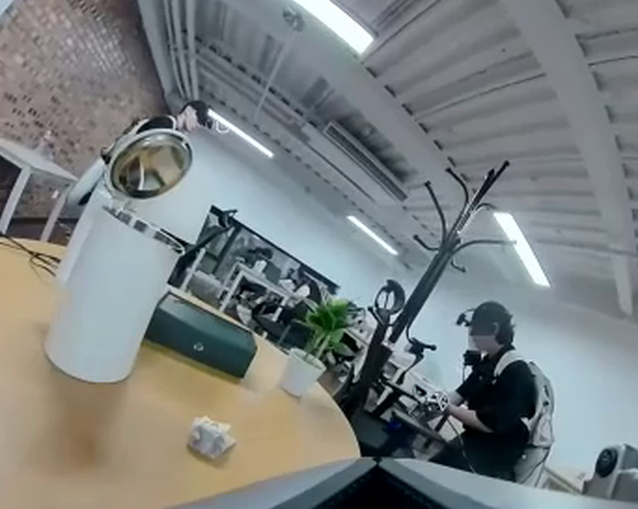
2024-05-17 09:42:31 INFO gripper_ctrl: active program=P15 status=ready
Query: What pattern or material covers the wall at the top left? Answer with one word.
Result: Brick
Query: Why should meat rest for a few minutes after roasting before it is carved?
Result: Resting helps the meat hold on to its juices when it is cut.
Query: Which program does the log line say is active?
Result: Program P15
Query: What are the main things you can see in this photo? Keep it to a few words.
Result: White bin, dark box, crumpled paper, potted plant, coat rack, people
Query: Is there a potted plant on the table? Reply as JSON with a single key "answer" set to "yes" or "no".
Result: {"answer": "yes"}
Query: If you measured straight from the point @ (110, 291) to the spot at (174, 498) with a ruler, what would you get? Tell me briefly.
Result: Close to 0.26 metres.
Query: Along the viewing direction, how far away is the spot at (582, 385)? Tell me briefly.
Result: Somewhere near 1.98 metres.
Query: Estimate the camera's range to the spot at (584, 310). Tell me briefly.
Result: Maybe 2.42 metres.
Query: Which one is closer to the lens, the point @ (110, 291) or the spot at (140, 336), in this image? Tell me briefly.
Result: The point @ (110, 291) sits closer.
